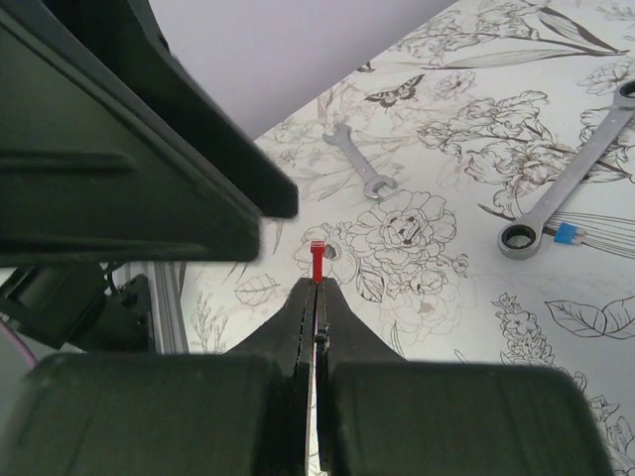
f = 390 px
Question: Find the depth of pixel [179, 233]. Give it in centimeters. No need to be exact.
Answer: 10

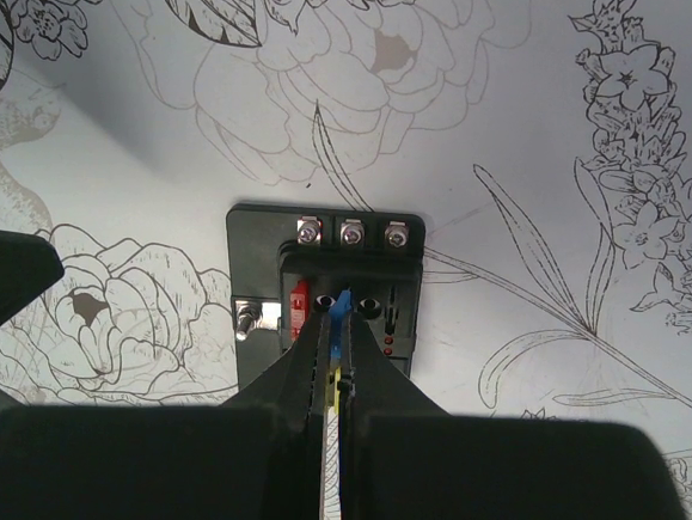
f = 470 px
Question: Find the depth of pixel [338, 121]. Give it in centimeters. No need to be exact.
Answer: 15

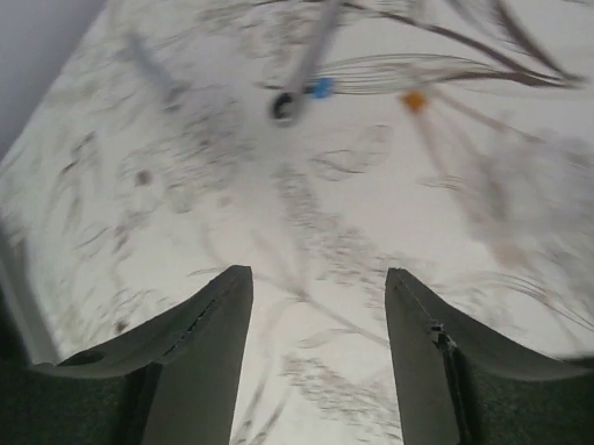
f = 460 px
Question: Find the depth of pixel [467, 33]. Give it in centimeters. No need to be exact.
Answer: 32

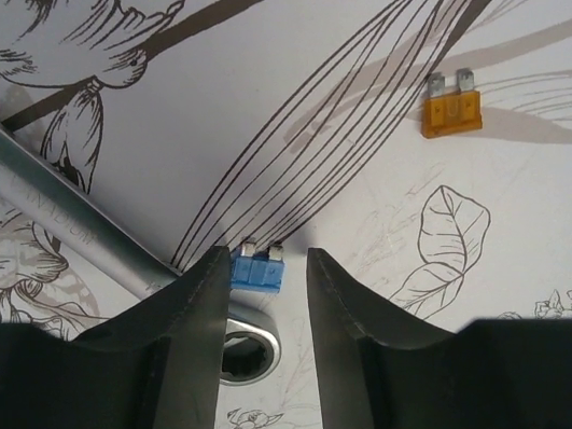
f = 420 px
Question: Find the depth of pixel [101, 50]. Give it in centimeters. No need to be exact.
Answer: 12

